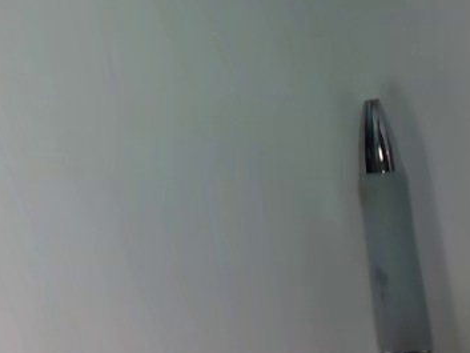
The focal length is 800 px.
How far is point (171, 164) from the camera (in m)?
0.193
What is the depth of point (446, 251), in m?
0.194
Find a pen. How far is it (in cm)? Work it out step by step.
Position in the image: (402, 325)
Edge pixels: (368, 251), (416, 244)
Apparent size = sqrt((416 - 368)**2 + (251 - 244)**2) = 49 px
Real size ~ 1.1 cm
Distance = focal length * real size / apparent size = 800 * 1.1 / 49 = 18.0 cm
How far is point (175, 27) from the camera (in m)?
0.195
